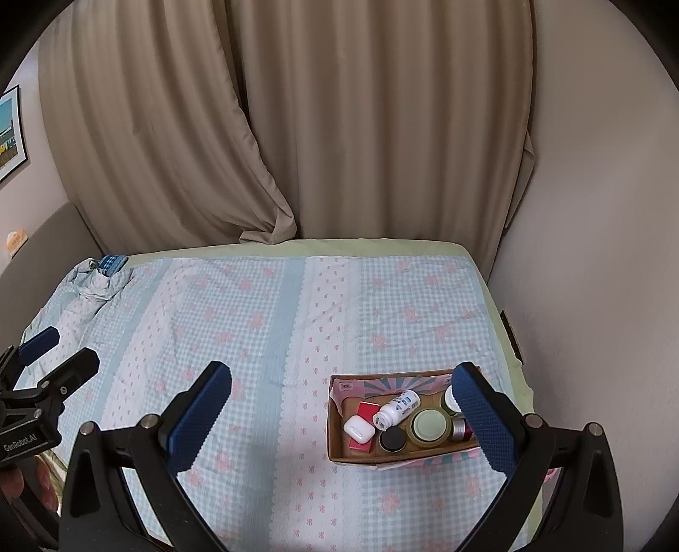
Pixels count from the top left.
depth reading for pixel [137, 238] (centimetres) = 102.5
nearer item, pixel [499, 278] vs pixel [411, 110] = pixel [411, 110]
pixel [136, 273] depth (from camera) (centimetres) = 89.0
